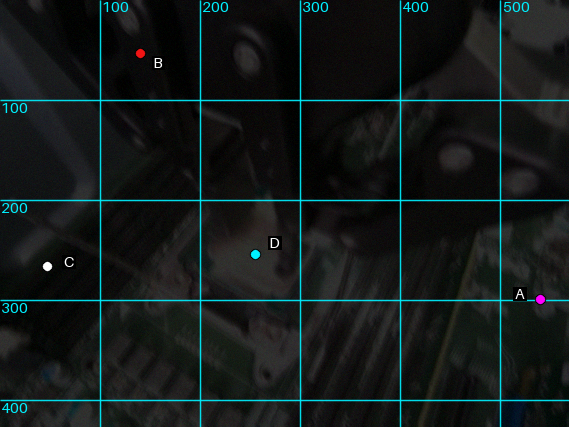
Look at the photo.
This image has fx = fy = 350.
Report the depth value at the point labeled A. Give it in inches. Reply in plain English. Approximately 6.1 inches.
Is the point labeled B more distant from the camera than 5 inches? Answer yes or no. No.
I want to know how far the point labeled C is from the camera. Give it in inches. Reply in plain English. 6.1 inches or so.
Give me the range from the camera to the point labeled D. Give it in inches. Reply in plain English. Somewhere near 6.1 inches.
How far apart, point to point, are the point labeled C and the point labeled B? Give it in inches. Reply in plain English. Looks like 4.9 inches.
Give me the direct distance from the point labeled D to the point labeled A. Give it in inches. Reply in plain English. Estimated: 5.1 inches.
